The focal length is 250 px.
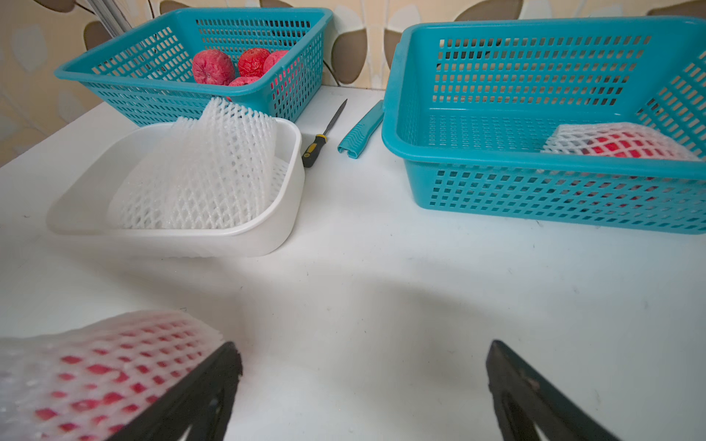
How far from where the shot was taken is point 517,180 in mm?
214

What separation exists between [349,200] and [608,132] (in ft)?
0.860

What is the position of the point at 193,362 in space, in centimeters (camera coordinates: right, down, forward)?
(-11.0, 9.1, 16.5)

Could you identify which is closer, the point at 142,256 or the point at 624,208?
the point at 624,208

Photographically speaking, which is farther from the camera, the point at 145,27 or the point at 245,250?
the point at 145,27

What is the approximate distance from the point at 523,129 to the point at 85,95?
882mm

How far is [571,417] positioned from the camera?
6.2 centimetres

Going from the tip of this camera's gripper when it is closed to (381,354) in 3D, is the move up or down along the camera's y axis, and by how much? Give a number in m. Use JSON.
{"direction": "down", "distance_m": 0.057}

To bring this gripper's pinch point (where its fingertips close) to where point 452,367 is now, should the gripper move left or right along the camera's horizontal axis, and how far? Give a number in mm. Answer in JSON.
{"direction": "right", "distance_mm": 74}

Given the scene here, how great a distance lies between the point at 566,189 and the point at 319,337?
247 millimetres

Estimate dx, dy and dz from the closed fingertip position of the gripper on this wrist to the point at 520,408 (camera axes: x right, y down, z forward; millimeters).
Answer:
(51, 7, -17)

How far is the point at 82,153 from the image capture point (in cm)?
42.2

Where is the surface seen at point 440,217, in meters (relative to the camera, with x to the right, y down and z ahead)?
(0.093, 0.001, 0.280)

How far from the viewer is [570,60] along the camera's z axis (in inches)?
12.85

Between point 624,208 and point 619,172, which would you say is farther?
point 624,208

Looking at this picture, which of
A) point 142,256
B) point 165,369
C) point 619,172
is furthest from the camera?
point 142,256

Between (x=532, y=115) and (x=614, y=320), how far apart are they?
0.282m

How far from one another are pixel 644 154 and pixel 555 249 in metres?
0.101

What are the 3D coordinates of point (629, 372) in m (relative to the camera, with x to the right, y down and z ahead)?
(0.203, 0.110, 0.185)

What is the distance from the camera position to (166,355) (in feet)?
0.506

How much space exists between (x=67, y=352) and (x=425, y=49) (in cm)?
43.3

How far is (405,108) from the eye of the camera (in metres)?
0.264

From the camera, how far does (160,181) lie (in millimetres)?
254

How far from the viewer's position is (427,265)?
0.248 meters

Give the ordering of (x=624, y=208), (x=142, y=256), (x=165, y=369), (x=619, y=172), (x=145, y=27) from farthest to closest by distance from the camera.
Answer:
(x=145, y=27) → (x=142, y=256) → (x=624, y=208) → (x=619, y=172) → (x=165, y=369)

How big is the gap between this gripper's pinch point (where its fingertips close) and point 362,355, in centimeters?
12.6

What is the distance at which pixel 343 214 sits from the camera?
29.4 centimetres
